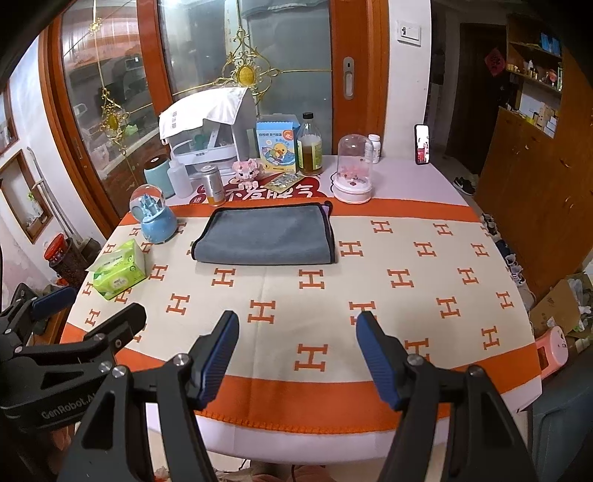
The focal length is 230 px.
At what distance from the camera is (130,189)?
1186 mm

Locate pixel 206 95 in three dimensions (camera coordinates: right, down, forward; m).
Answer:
(-0.277, -0.489, 0.529)

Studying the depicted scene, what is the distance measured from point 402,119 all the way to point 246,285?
773 mm

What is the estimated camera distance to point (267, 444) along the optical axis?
232mm

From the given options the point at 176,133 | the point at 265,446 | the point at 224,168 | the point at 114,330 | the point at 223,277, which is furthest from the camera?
the point at 224,168

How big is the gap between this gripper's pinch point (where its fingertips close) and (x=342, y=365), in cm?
23.3

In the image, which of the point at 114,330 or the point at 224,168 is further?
the point at 224,168

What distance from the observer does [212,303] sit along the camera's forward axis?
396 mm

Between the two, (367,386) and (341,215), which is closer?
(367,386)

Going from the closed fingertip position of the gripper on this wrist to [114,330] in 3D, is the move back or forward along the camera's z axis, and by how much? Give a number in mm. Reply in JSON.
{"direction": "back", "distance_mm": 37}

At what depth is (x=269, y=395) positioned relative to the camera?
284 mm

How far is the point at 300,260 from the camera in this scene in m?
0.435

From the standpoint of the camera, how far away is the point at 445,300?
362 millimetres

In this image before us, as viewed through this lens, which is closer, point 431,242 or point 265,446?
point 265,446

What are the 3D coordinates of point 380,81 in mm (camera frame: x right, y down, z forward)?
(279, -586, 563)

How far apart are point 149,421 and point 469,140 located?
11.880 feet

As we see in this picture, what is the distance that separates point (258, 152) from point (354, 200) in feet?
1.429

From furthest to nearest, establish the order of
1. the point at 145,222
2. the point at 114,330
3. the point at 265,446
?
the point at 145,222
the point at 265,446
the point at 114,330

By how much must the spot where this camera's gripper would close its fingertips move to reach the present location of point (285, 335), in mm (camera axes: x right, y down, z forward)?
(-20, 93, 221)

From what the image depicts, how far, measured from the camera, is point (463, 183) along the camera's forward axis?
6.329 ft

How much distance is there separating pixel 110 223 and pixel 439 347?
172.2cm

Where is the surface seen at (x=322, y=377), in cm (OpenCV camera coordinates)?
(3.8, 18.1, 29.9)

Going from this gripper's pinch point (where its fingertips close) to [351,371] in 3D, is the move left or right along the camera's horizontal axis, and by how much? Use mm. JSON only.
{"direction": "right", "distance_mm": 79}

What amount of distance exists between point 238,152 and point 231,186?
0.377ft

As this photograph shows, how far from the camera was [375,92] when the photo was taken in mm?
597

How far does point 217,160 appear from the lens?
26.06 inches

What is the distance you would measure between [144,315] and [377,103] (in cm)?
85.1
